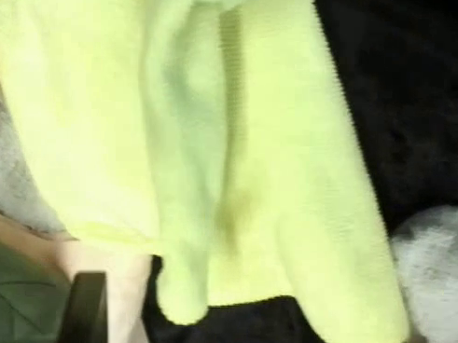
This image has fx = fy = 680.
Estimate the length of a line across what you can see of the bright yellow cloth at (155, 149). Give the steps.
Physical span ≈ 12.5 cm
Edges: (38, 185), (342, 93)
Span in the image = √((342 − 38)² + (185 − 93)²) = 318 px
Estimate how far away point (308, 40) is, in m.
0.235
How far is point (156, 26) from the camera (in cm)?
20.0
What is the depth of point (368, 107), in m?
0.282
